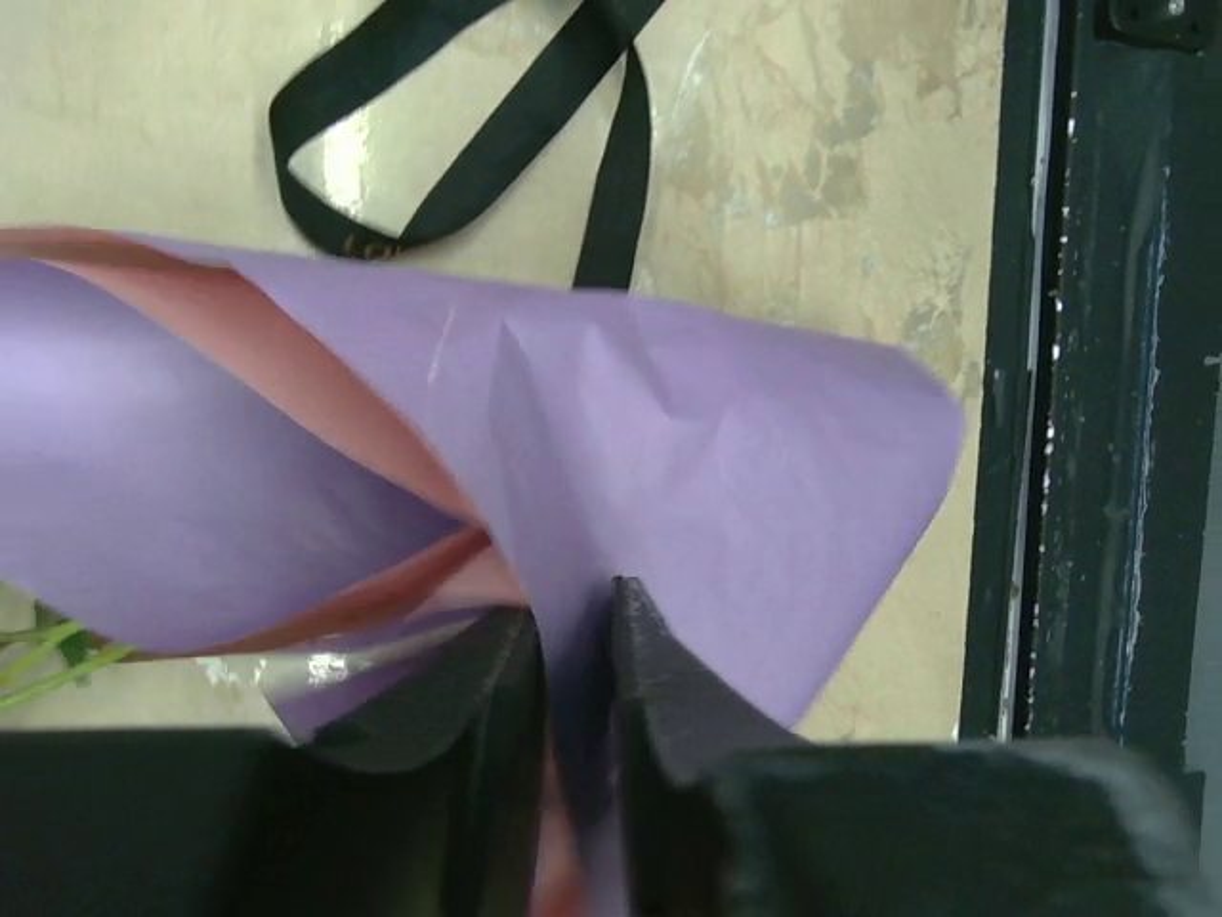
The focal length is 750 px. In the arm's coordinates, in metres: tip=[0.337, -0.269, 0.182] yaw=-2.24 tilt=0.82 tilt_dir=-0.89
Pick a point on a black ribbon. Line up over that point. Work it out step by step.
Black ribbon: pixel (401, 33)
Spot straight below the gripper: (505, 503)
Offset right in the image ≈ -0.041 m
Offset up in the image ≈ 0.183 m
Image right, in the arm's axes = (cos(yaw), sin(yaw)) = (cos(-2.24), sin(-2.24)) = (-0.620, -0.784)
Image up, in the arm's axes = (-sin(yaw), cos(yaw)) = (0.784, -0.620)
Move = offset right * image right + offset up * image up = -0.041 * (-0.620, -0.784) + 0.183 * (0.784, -0.620) = (0.169, -0.081) m
Target = tip + move = (0.337, -0.269) + (0.169, -0.081) = (0.506, -0.350) m
Length of the move = sqrt(0.169^2 + (-0.081)^2) = 0.187 m
Lined up before moving (within 0.02 m)? 0.187 >= 0.02, so no
